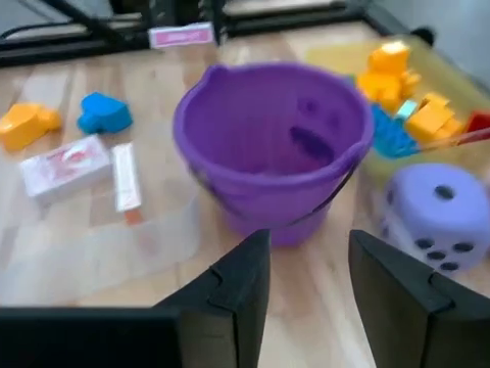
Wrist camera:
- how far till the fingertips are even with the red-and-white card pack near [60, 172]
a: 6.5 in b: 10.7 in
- b
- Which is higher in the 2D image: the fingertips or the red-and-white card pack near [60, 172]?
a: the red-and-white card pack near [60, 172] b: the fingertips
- a
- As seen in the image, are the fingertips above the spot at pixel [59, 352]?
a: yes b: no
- a
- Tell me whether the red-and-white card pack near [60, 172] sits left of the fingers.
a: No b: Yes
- b
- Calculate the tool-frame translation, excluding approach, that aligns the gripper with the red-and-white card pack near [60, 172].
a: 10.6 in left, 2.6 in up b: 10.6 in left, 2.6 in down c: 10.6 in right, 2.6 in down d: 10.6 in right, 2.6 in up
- b
